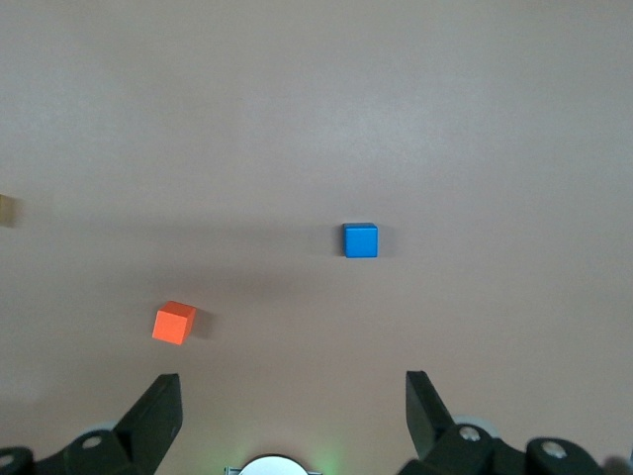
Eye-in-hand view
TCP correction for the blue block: right 7.8 cm and up 1.6 cm
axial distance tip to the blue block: 43.6 cm
